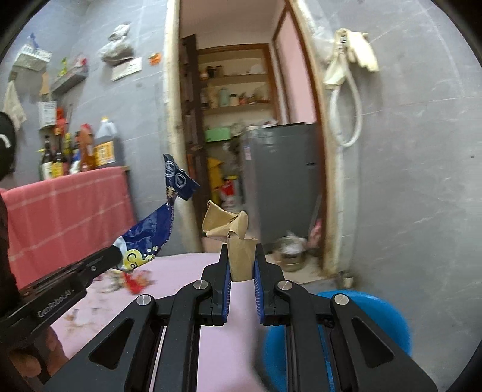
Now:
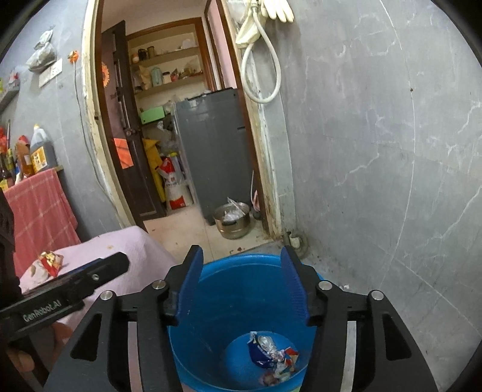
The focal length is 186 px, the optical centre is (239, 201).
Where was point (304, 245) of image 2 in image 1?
[356, 286]
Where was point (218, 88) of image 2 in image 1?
[285, 120]
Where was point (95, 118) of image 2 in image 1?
[176, 127]
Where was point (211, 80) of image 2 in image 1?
[277, 110]
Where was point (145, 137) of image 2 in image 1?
[209, 156]
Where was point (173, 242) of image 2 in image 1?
hidden
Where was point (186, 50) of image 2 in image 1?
[254, 75]
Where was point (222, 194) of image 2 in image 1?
[282, 225]
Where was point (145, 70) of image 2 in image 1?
[213, 88]
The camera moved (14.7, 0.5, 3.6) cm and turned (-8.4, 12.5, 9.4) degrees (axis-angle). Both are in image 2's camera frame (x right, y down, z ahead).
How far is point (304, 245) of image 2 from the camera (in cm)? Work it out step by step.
Match in image 1: (356, 286)
Lens distortion: too large to triangulate
Depth by eye ≈ 89.0 cm
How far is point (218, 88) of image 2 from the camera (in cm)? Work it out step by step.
Match in image 1: (285, 120)
Lens distortion: too large to triangulate
Depth by eye ≈ 168.6 cm
